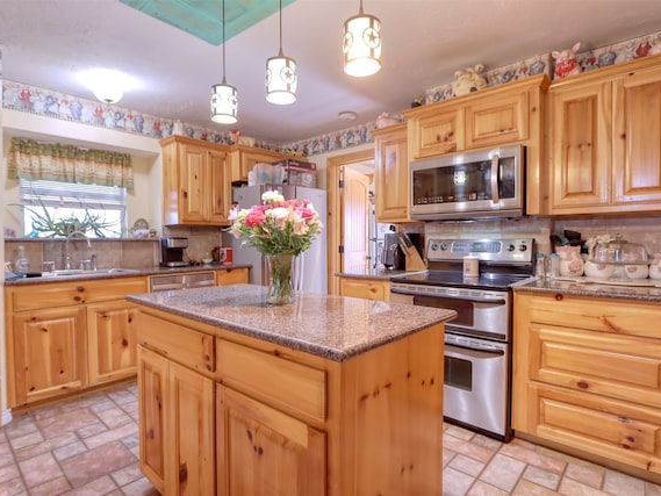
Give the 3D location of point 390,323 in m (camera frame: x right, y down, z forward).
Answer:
(0.19, 0.24, 1.16)

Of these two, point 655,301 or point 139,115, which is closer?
point 655,301

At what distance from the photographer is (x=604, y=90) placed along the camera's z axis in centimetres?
216

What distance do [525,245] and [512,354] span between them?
0.83 m

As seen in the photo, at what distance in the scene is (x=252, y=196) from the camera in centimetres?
375

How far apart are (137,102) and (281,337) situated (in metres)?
3.15

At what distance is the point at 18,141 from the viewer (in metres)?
2.98

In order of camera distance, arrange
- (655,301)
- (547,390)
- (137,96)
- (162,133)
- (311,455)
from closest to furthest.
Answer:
(311,455)
(655,301)
(547,390)
(137,96)
(162,133)

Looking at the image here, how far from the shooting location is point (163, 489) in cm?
154

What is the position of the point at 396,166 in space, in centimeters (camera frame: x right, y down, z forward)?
(56, -70, 317)

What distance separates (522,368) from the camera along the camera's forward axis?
2.15 m

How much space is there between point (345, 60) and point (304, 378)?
3.43 ft

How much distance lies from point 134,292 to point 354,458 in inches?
105

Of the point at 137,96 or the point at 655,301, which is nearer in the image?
the point at 655,301

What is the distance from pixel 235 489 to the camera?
1.21 meters

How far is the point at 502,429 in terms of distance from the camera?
2.19m

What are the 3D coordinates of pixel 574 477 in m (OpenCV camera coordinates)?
(1.21, 1.15, 1.87)

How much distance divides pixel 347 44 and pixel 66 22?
185cm

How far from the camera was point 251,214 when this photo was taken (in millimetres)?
1357

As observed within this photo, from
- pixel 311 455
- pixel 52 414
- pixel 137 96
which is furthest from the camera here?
pixel 137 96

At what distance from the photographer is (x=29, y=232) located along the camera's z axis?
9.99 feet

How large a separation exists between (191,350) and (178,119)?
122 inches
